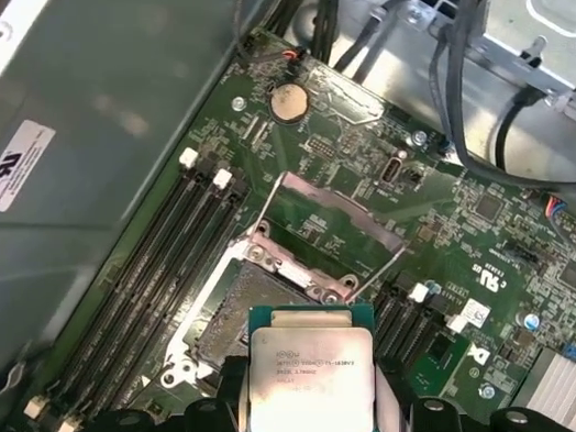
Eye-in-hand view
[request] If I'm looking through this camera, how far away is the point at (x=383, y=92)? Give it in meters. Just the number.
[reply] 0.253
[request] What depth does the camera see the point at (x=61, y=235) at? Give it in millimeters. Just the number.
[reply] 179
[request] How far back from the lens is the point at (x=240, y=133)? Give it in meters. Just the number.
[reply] 0.239
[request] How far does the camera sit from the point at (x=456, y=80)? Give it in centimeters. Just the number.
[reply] 18.2
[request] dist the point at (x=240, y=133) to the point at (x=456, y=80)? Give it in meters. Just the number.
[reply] 0.113
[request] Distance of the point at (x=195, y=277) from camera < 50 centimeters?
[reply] Yes.
